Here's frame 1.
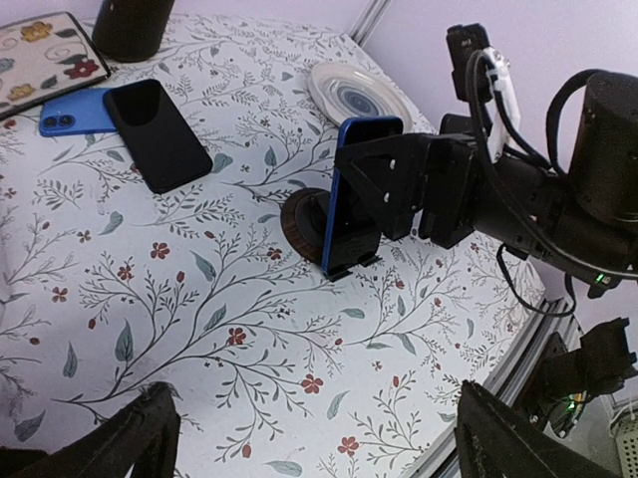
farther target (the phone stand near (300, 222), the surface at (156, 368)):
the phone stand near (300, 222)
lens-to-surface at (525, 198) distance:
17.3cm
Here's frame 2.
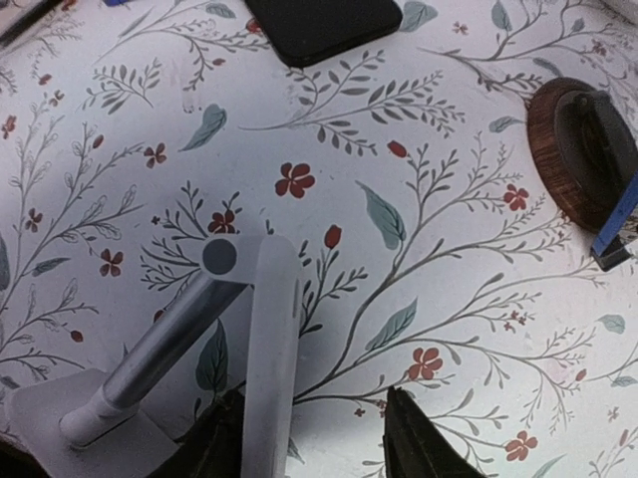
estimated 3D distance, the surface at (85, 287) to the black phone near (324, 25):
17.4cm
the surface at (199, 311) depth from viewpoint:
9.1cm
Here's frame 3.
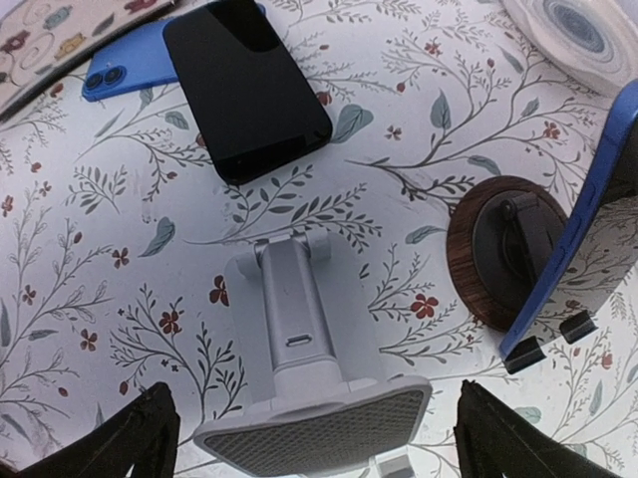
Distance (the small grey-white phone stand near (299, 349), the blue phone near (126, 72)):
22.7cm
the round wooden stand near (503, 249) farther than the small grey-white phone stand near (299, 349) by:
5.5cm
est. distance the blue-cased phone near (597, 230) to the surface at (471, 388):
6.1cm
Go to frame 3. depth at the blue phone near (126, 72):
20.4cm
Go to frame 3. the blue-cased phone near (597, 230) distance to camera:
7.8cm
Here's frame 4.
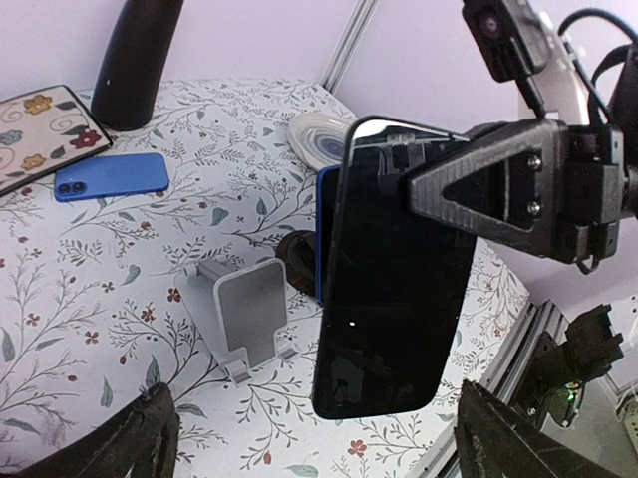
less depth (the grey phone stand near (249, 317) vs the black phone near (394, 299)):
the black phone
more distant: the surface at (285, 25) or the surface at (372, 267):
the surface at (285, 25)
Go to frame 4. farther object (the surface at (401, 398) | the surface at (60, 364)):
the surface at (60, 364)
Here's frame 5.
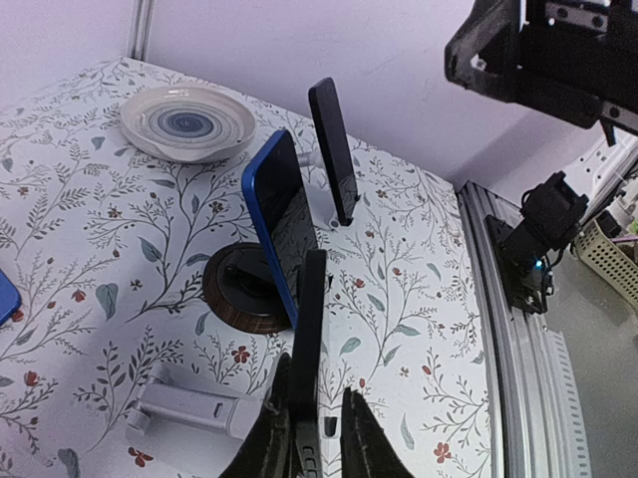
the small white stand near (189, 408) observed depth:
15.7cm
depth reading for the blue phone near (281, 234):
21.0cm
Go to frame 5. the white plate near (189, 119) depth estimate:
42.6cm
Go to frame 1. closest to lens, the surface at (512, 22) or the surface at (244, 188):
the surface at (244, 188)
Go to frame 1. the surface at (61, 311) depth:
20.2cm
